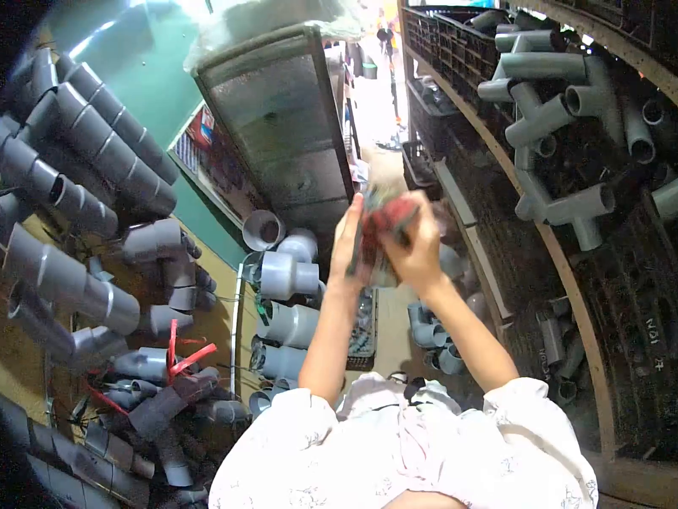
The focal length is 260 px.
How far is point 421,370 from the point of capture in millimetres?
1120

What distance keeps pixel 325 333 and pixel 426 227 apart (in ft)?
0.599

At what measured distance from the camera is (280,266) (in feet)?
2.385

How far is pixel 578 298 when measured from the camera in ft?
0.781

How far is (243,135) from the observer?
76.2 cm

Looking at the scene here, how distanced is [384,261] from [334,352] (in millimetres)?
143

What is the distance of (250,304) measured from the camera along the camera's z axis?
821 mm

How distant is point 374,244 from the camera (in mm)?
293

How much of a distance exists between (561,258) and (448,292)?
18.6cm

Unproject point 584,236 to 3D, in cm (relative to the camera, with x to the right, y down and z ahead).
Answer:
(27.7, -2.1, 19.7)

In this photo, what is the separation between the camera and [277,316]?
0.744 m

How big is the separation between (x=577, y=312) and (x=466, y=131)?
0.599 meters

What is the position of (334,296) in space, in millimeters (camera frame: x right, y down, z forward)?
(-6, 51, 318)

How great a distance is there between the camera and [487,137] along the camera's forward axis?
41.9cm

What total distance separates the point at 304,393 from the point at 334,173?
69.2 cm

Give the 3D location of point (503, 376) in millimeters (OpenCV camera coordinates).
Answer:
(211, 162, 264)

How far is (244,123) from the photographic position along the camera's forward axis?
70.9 centimetres

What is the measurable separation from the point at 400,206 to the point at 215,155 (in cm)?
78.2
